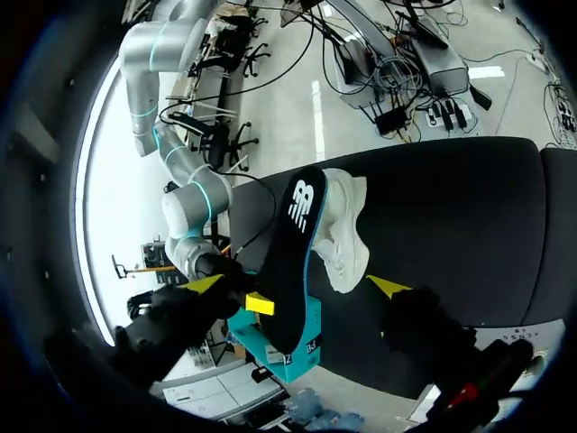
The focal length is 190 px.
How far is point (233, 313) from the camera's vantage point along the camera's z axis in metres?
0.310

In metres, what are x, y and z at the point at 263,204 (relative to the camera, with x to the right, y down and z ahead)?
(-0.113, -0.031, 0.736)

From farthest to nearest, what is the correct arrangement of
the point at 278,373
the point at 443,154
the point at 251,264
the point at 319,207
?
the point at 251,264, the point at 278,373, the point at 443,154, the point at 319,207

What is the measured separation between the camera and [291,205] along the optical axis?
0.765 ft

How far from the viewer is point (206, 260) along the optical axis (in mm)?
311

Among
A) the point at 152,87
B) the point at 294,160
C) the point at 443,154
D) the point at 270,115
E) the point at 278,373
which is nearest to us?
the point at 443,154

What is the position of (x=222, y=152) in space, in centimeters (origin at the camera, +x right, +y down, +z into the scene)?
(-85.6, -72.0, 212.3)

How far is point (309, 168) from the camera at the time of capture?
228 mm

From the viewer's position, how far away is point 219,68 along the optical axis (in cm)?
280.7

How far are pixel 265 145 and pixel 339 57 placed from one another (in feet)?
4.544

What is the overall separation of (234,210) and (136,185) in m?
2.547

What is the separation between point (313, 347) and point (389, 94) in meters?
1.298

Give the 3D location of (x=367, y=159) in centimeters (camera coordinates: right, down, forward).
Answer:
(17.5, -12.4, 41.1)

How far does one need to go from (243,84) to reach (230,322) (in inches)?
127.47

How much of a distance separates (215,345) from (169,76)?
5403 mm

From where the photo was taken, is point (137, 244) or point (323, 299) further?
point (137, 244)

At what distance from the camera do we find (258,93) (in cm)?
221.7

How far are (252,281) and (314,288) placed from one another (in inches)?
11.79

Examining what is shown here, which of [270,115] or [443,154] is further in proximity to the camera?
[270,115]

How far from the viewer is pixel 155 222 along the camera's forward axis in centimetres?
245.1

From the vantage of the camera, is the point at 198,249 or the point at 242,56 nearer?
the point at 198,249

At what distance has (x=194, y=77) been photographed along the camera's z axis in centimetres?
249.8

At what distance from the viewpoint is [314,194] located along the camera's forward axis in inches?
8.51
